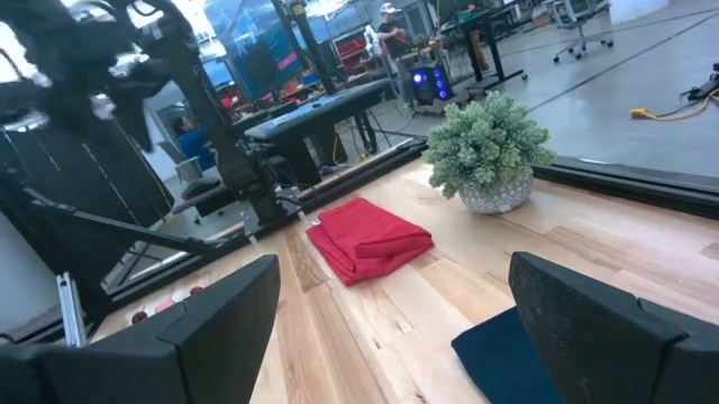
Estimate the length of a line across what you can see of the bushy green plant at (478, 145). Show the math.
Real span ≈ 12.9 cm
Edge pixels: (427, 161), (538, 127)
Apparent span = sqrt((538 - 427)^2 + (161 - 127)^2) = 116 px
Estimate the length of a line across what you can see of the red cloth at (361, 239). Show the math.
Real span ≈ 12.3 cm
Edge pixels: (327, 261), (397, 217)
Apparent span = sqrt((397 - 327)^2 + (261 - 217)^2) = 83 px
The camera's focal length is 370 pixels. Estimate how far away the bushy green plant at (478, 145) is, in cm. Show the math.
Distance = focal length * real span / apparent span = 370 * 12.9 / 116 = 41.1 cm
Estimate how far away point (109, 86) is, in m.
0.412
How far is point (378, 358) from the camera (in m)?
0.333
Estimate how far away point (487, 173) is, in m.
0.398
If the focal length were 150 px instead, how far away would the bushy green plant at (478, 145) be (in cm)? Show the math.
Distance = focal length * real span / apparent span = 150 * 12.9 / 116 = 16.7 cm
